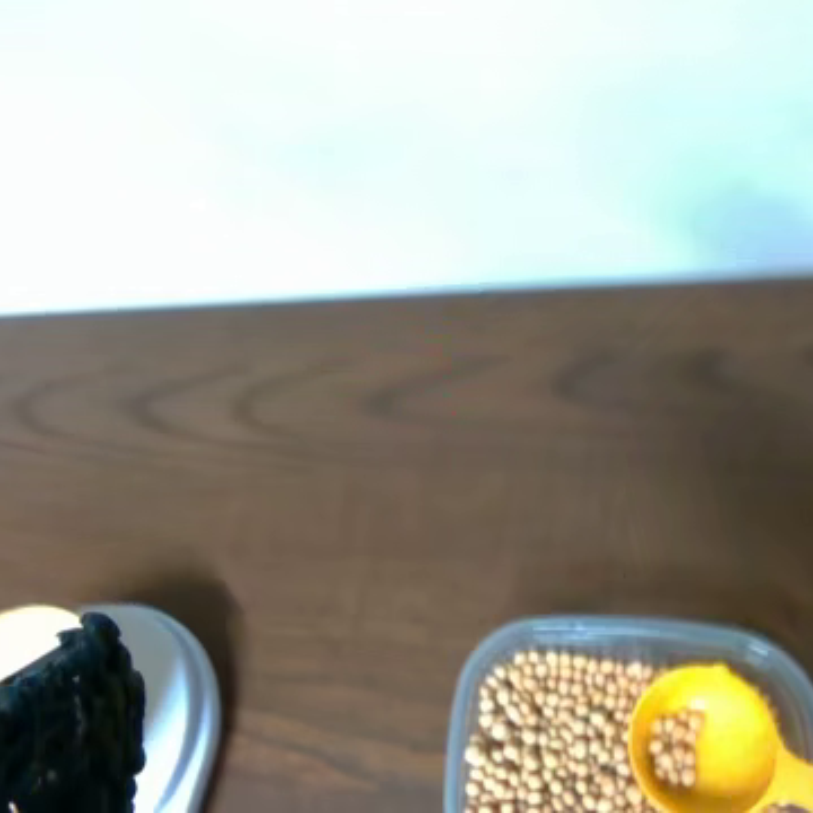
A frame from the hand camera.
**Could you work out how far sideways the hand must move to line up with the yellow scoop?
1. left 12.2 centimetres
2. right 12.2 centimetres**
2. right 12.2 centimetres

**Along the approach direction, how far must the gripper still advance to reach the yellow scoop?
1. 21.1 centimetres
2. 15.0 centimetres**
2. 15.0 centimetres

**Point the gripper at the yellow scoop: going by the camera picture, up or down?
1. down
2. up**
1. down

